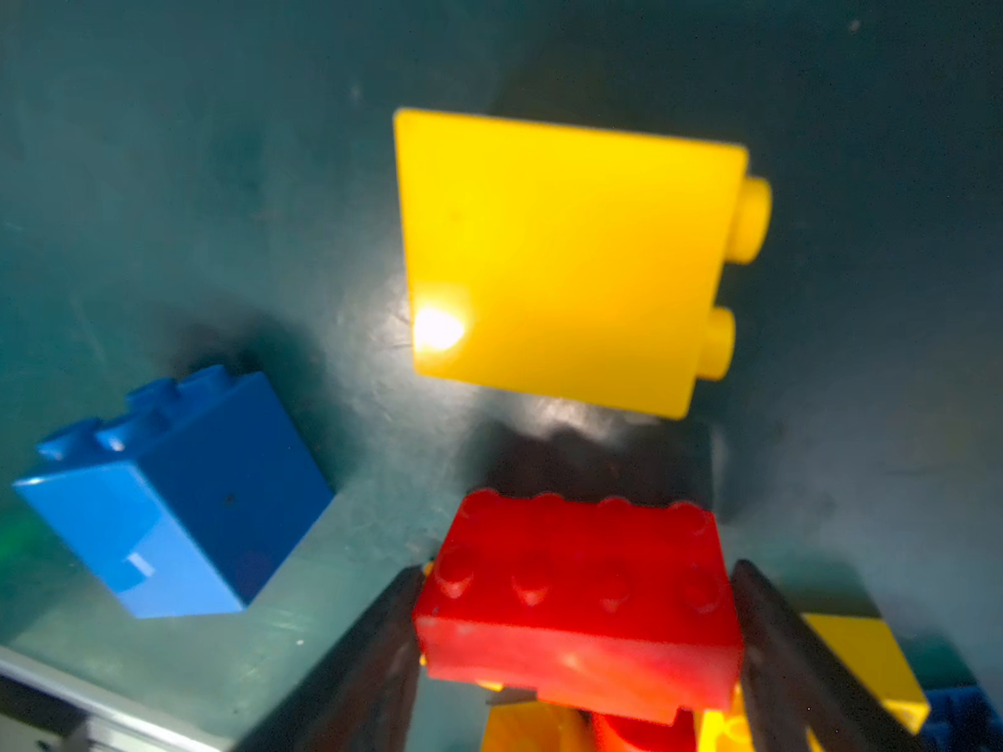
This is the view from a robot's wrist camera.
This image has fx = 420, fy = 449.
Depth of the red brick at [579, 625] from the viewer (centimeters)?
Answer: Somewhere near 8.0 cm.
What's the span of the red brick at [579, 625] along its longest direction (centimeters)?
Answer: close to 6.0 cm
